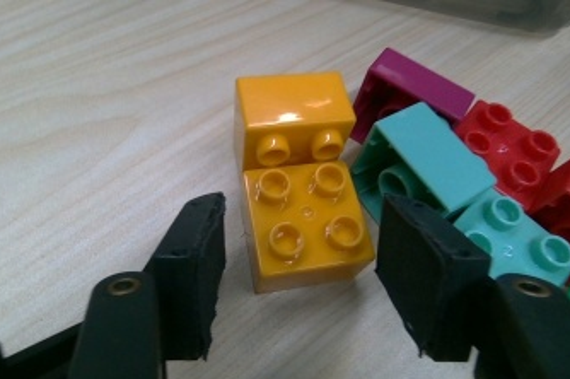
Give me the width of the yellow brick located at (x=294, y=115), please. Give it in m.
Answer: About 0.033 m across.
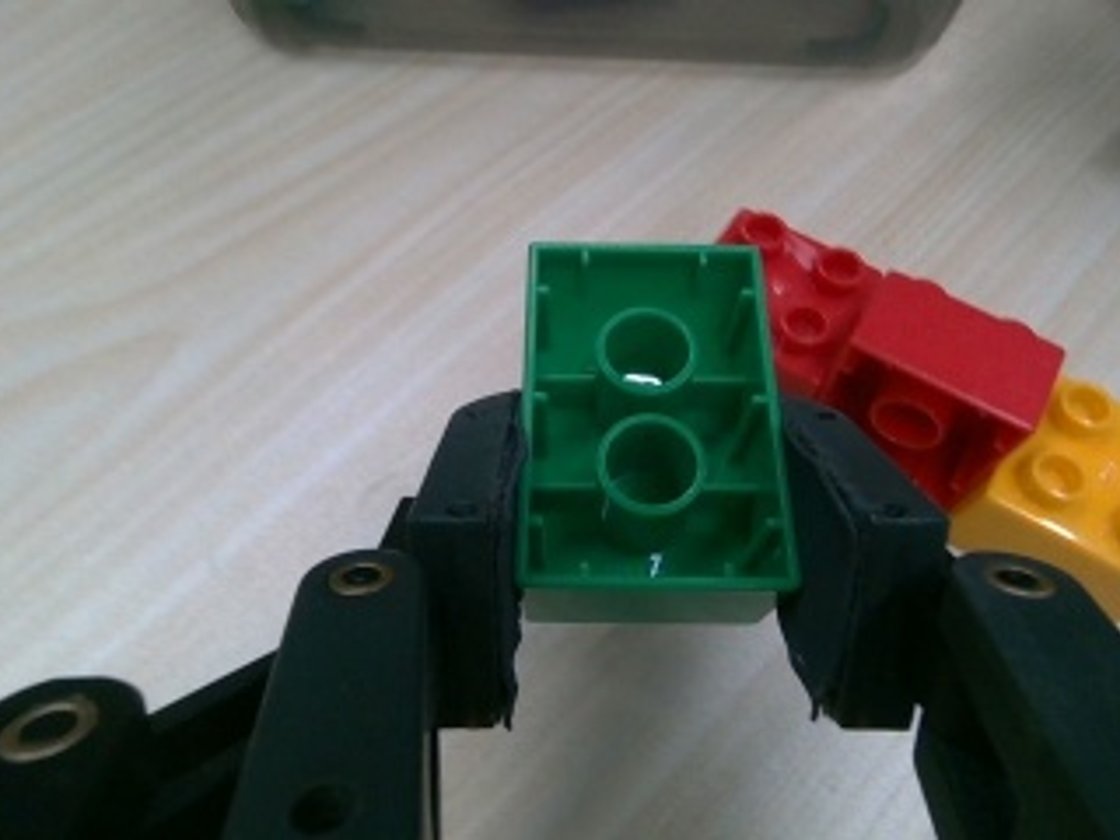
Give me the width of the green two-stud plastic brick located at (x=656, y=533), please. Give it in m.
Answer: About 0.031 m across.
